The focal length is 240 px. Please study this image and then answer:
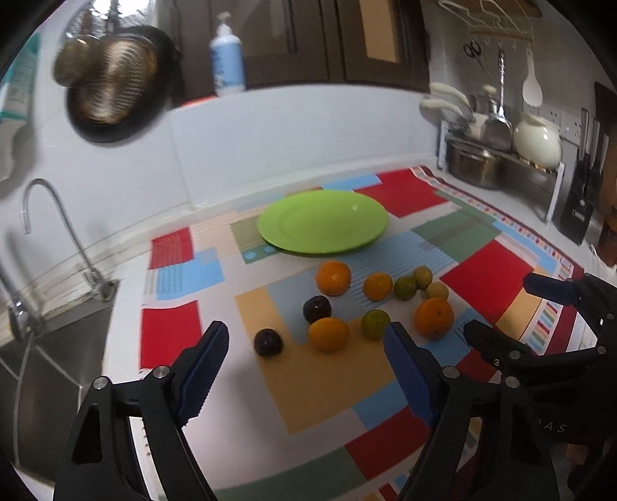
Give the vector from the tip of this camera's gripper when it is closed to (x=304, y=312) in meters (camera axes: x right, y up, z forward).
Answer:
(-0.002, -0.017, 0.108)

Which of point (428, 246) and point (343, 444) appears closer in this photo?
point (343, 444)

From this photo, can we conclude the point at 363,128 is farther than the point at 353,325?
Yes

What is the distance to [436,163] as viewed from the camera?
63.1 centimetres

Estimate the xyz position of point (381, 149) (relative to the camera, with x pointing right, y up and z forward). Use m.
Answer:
(0.196, 0.292, 0.542)

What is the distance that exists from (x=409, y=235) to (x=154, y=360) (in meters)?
0.398

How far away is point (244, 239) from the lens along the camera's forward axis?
1.284ft

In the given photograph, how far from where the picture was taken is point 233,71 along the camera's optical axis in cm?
31.7

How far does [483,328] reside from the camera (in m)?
0.108

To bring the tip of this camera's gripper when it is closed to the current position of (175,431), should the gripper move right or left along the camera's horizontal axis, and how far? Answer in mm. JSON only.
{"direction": "left", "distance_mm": 36}

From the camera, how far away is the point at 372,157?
0.545 meters

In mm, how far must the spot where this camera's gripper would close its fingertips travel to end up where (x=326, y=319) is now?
87

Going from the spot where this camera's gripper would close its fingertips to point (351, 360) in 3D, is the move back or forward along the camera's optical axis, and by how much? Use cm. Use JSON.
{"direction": "forward", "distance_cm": 7.4}

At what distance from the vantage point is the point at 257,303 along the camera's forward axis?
0.275 meters

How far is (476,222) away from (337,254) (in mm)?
303

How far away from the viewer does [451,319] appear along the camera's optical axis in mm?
194

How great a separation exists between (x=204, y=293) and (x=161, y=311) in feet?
0.218

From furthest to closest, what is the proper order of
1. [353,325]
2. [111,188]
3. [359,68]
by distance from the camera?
1. [359,68]
2. [111,188]
3. [353,325]

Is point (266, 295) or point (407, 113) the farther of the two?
point (407, 113)

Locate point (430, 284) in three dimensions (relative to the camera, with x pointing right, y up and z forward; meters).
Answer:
(0.143, -0.026, 0.243)

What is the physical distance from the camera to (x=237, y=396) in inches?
7.20

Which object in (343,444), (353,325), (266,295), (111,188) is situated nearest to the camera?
(343,444)

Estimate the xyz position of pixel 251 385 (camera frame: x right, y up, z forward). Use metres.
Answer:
(-0.050, -0.113, 0.192)

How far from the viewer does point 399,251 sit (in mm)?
328

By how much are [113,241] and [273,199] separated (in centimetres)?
35.4

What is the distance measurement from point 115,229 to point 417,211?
0.610 metres

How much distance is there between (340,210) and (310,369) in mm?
303
